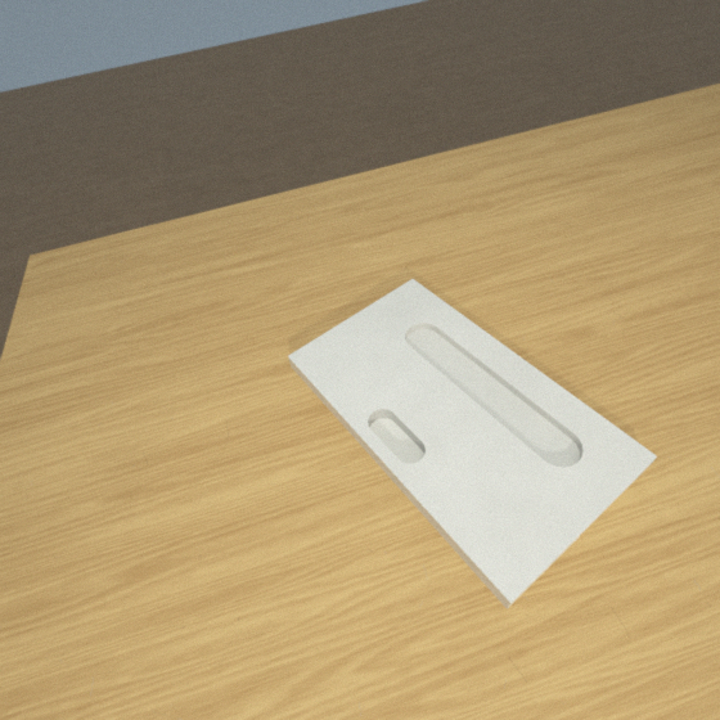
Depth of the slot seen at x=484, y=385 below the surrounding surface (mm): 7
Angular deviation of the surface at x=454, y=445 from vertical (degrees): 90
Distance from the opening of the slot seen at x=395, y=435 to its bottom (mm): 11
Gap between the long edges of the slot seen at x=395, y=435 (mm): 18
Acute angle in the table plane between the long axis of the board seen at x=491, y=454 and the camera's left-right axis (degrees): 53
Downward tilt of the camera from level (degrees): 51
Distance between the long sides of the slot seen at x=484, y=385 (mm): 27
